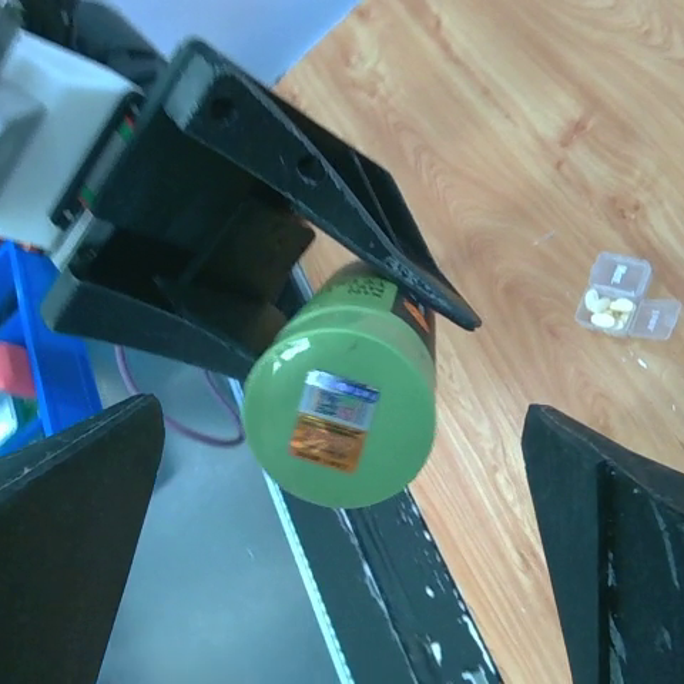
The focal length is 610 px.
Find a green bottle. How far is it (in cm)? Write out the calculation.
Pixel: (338, 385)
Opposite edges: (278, 337), (428, 457)
Apparent size = √((428 - 278)² + (457 - 337)²) = 192 px
True size ≈ 4.8 cm
Depth = focal length × true size / apparent size = 610 × 4.8 / 192 = 15.2 cm
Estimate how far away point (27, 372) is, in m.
0.703
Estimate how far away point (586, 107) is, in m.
0.524
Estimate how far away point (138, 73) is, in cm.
22.9
